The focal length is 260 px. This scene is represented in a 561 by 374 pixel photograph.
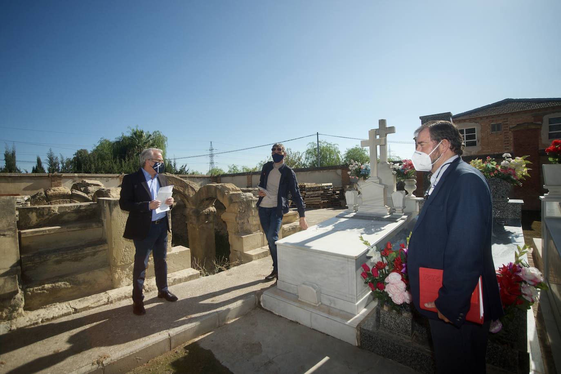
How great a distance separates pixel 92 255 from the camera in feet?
10.8

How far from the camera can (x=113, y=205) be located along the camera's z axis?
10.7 ft

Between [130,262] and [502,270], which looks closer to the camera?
[502,270]

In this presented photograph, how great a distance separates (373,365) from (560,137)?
836 inches

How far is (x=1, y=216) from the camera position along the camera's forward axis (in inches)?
101

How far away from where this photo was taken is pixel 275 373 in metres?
2.10

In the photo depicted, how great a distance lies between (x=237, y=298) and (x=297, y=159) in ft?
119

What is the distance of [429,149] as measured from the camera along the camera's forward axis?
1.57 metres

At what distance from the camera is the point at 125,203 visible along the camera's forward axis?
2770 mm

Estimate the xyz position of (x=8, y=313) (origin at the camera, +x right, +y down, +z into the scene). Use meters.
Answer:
(-2.74, 1.27, 2.60)

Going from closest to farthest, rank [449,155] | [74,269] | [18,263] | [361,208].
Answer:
[449,155] < [18,263] < [74,269] < [361,208]

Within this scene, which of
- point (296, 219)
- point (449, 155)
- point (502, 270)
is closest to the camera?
point (449, 155)

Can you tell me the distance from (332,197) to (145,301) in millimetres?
13238

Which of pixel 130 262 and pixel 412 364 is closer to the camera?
pixel 412 364

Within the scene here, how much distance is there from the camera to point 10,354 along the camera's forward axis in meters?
2.15

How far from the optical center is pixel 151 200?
292 cm

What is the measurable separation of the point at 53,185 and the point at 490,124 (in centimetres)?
2798

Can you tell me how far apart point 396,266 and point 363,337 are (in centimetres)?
83

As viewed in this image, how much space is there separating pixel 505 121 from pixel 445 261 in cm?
2140

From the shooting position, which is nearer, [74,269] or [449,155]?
[449,155]

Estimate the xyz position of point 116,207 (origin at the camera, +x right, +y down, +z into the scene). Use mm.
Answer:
(-2077, 257, 3273)

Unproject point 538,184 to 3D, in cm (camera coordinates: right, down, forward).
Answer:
(1035, -9, 1034)

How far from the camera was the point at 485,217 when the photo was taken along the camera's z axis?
1235mm
